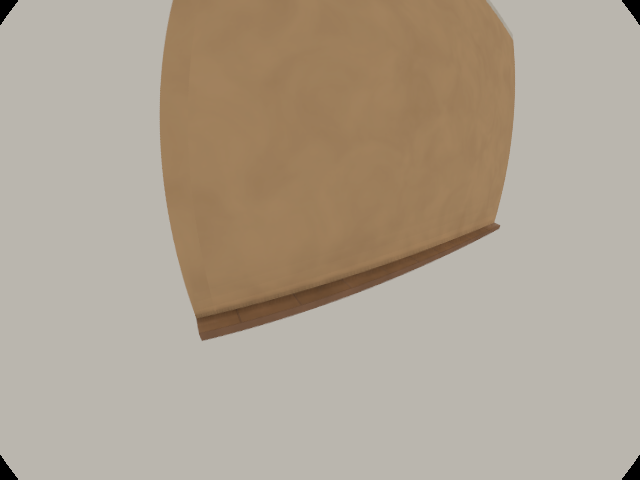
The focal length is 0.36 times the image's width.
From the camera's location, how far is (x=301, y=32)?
0.647 meters

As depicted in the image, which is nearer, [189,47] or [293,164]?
[189,47]

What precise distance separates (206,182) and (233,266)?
0.370 m

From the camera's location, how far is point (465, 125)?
54.57 inches

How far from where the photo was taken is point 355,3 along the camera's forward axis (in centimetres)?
65.8

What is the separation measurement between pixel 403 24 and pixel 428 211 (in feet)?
4.024

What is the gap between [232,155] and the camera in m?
0.751

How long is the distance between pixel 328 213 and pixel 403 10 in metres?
1.244

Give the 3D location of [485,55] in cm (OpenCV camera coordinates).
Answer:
(148.8, -165.9, 122.8)

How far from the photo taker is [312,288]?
1209 mm

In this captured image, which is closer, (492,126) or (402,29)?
(402,29)

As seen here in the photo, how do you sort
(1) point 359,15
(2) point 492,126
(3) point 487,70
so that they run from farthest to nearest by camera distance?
(2) point 492,126
(3) point 487,70
(1) point 359,15

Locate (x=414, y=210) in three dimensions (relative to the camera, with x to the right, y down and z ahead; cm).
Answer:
(61.1, -19.1, 141.0)

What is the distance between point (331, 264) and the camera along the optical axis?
121.5 centimetres

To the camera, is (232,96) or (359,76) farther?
(359,76)

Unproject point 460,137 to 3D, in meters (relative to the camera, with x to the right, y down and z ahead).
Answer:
(1.052, -0.768, 1.401)

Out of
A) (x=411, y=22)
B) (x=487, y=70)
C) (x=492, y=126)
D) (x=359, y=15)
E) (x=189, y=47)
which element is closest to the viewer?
(x=189, y=47)

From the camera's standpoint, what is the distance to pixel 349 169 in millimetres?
1031

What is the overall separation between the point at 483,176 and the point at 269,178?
2.096 metres

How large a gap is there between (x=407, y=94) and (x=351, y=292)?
1.130 meters

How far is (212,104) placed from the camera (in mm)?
636

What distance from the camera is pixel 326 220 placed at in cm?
108.2

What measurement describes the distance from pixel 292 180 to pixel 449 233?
155.4 centimetres
